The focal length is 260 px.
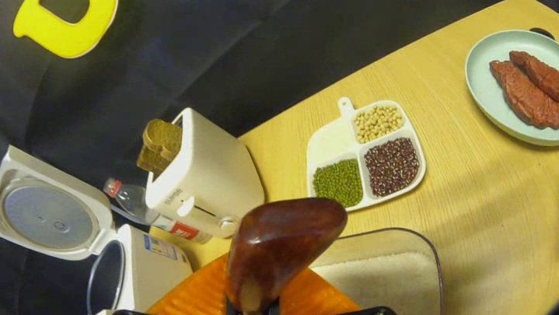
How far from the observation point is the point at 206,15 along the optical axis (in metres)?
0.399

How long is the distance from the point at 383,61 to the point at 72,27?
0.686 metres

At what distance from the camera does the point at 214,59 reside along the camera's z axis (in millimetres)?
473

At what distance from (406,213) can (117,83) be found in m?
0.648

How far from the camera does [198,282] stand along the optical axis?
0.330ft

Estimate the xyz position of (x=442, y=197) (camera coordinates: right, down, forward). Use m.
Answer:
(0.182, 0.052, 0.229)

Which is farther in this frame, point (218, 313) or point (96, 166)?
point (96, 166)

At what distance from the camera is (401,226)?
245 millimetres

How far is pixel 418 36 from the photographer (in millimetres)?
414

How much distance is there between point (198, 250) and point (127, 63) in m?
0.488

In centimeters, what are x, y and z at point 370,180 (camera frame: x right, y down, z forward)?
(11.3, 3.3, 29.3)

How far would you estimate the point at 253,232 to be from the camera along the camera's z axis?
0.067 meters

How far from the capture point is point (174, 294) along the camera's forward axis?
0.087 metres

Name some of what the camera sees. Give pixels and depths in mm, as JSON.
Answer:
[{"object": "plastic bottle", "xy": [131, 200], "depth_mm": 327}, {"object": "rice cooker", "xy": [117, 260], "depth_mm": 272}, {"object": "wooden spoon", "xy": [279, 248], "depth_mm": 67}, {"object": "white toaster", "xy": [205, 179], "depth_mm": 308}]

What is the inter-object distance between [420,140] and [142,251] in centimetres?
41.3

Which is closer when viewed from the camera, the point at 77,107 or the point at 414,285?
the point at 414,285

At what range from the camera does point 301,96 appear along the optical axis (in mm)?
546

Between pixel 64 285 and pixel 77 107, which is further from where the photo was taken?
pixel 64 285
